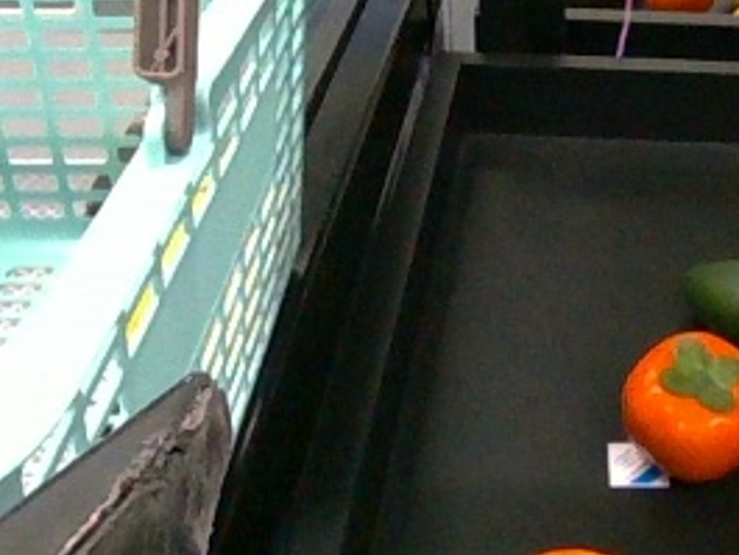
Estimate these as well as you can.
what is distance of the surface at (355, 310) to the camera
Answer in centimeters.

about 66.1 cm

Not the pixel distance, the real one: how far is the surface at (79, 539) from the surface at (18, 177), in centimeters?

about 52.3 cm

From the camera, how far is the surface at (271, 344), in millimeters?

about 524 mm

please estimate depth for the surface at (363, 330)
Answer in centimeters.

about 64.7 cm

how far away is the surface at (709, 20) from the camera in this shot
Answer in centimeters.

about 98.3 cm

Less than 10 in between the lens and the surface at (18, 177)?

nope

